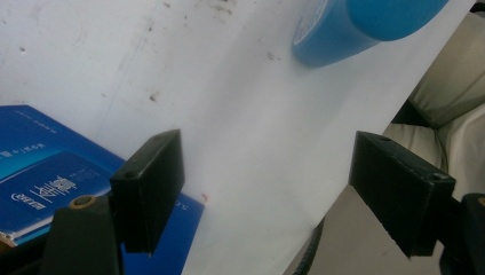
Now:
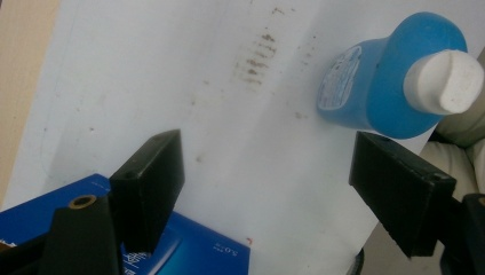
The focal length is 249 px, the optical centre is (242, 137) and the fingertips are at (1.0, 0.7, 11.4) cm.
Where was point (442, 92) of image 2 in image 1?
out of view
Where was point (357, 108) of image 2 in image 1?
[336, 12]
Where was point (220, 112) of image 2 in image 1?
[181, 44]
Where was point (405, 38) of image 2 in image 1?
out of view
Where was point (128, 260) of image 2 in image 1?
[40, 193]
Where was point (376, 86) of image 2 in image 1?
out of view
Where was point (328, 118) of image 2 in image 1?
[304, 57]
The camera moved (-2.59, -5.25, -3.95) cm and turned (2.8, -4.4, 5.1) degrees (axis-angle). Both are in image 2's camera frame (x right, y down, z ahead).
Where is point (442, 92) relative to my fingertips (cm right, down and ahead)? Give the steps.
Match in image 1: out of view, so can't triangulate
Estimated depth ≈ 11.9 cm
Right of the camera = (x − centre x) × depth / focal length = (442 − 242) × 11.9 / 249 = 9.6 cm
Down from the camera = (y − centre y) × depth / focal length = (92 − 137) × 11.9 / 249 = -2.2 cm
Offset = (right, down, depth) − fingertips = (9.6, -2.2, 11.9) − (1.0, 0.7, 11.4) = (8.6, -2.9, 0.5) cm
Would closing now pinch that exact spot? no
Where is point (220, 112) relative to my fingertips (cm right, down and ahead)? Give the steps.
Match in image 1: (181, 44)
Lens distortion: small
Without the rotation = (181, 44) rotated by (-2.8, 4.4, -5.1) degrees = (195, 64)
Parallax in y = 64 − 112 = -48 px
Pixels from centre = 64 − 137 = -73 px
Depth = (focal length × move down − pixels from centre × move ahead) / parallax = (249 × (-5.25) − (-73) × (-3.95)) / (-48) = (-1307.25 − 288.35) / (-48) = -1595.6 / (-48) = 33.2 cm
Right of the camera = (x − centre x) × depth / focal length = (220 − 242) × 33.2 / 249 = -2.9 cm
Down from the camera = (y − centre y) × depth / focal length = (112 − 137) × 33.2 / 249 = -3.3 cm
Offset = (right, down, depth) − fingertips = (-2.9, -3.3, 33.2) − (1.0, 0.7, 11.4) = (-3.9, -4.0, 21.8) cm
Would closing now pinch that exact spot? no
